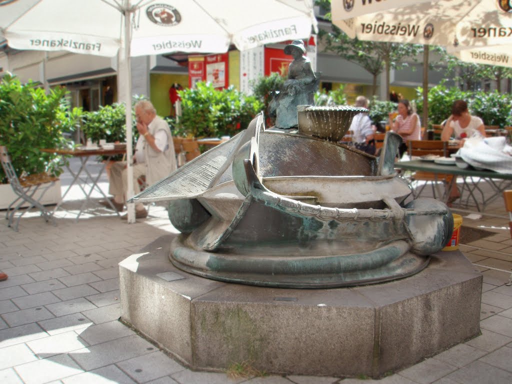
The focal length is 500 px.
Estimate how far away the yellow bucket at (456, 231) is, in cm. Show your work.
Endpoints: (460, 214), (450, 250)
Actual size ≈ 26.6 cm
Size in pixels = √((460 − 450)² + (250 − 214)²) = 37 px
Depth = focal length × actual size / size in pixels = 500 × 26.6 / 37 = 359.5 cm
